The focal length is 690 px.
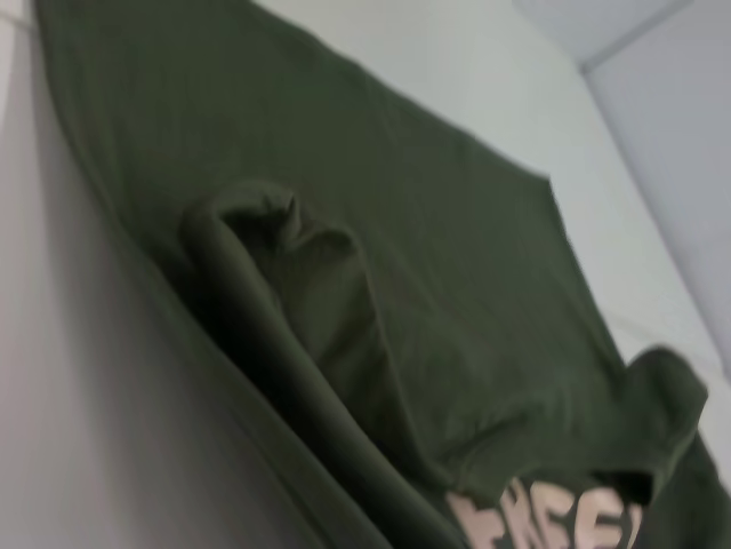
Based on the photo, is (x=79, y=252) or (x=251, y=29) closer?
(x=79, y=252)

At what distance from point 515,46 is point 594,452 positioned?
61.1 centimetres

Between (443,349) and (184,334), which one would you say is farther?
(443,349)

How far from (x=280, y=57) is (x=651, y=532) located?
0.402 metres

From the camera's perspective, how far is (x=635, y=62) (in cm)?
111.7

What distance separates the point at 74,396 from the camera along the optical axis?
22.5cm

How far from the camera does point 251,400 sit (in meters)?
0.261

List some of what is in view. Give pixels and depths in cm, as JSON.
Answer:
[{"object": "shirt", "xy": [287, 297], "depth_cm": 31.9}, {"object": "letters", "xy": [548, 520], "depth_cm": 37.1}]

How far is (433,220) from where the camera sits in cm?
47.7

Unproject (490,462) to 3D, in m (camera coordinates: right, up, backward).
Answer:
(0.070, -0.096, -0.366)

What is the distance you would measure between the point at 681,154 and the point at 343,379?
2.908 ft

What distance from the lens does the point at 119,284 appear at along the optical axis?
0.839ft

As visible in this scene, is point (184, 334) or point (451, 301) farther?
point (451, 301)

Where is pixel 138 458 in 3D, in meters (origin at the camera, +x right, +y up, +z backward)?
(-0.072, -0.059, -0.230)

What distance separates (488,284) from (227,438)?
10.98 inches

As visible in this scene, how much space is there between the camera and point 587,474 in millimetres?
445

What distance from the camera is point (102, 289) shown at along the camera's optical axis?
0.251 m

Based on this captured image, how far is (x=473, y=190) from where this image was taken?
1.823ft
